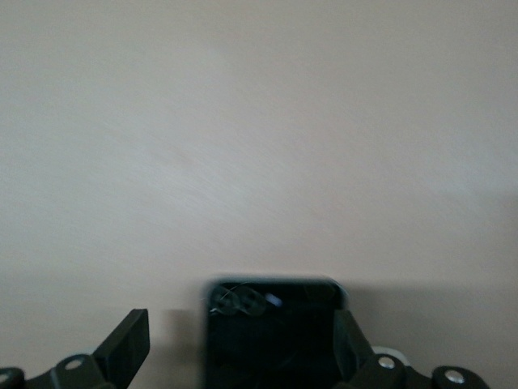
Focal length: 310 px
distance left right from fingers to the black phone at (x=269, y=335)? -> Right: 0.6 in.
